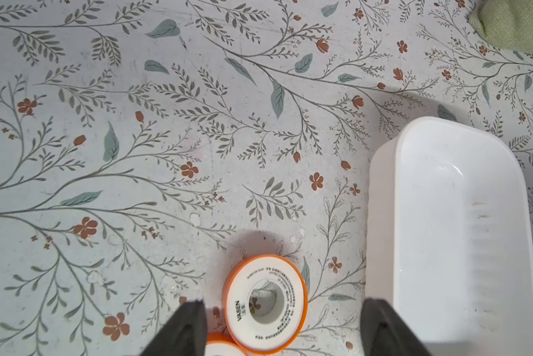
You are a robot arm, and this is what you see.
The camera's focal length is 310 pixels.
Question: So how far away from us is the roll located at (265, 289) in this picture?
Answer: 27.9 cm

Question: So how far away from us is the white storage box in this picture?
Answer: 33.5 cm

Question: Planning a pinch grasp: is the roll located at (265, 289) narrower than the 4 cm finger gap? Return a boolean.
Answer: false

